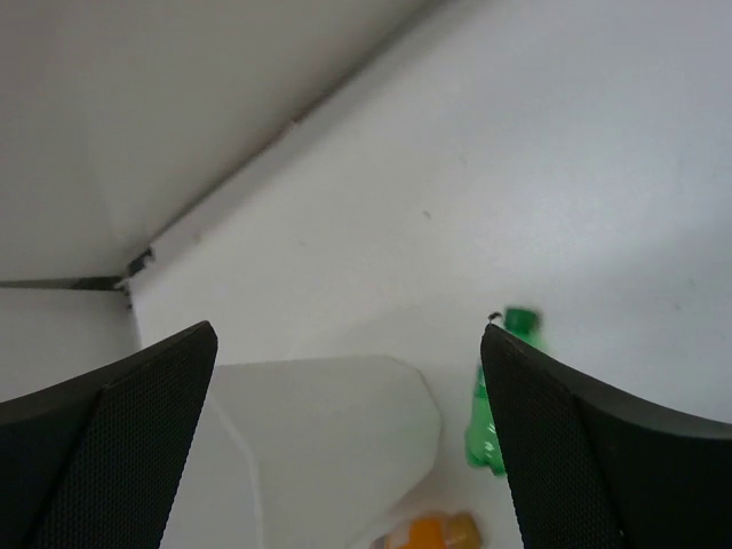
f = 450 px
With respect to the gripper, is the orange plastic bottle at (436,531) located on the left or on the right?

Right.

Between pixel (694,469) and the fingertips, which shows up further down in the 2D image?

Pixel (694,469).

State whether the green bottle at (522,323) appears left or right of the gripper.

Right.

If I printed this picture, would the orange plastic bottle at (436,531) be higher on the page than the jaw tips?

No.

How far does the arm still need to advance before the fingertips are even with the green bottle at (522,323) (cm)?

About 16.3 cm.

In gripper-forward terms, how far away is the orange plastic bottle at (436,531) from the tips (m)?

About 0.013 m.

